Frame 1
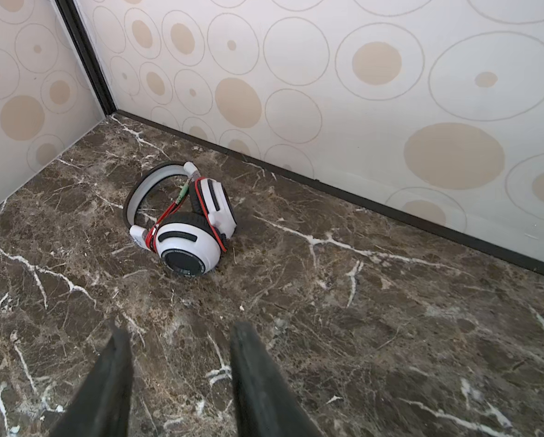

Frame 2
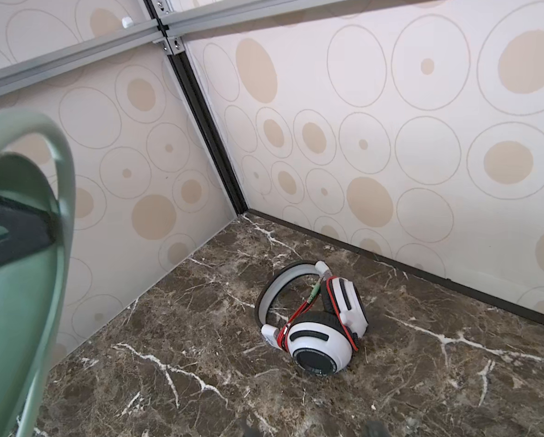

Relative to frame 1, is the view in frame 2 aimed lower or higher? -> higher
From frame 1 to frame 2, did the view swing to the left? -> yes
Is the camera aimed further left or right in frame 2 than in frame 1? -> left
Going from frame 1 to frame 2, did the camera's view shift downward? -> no
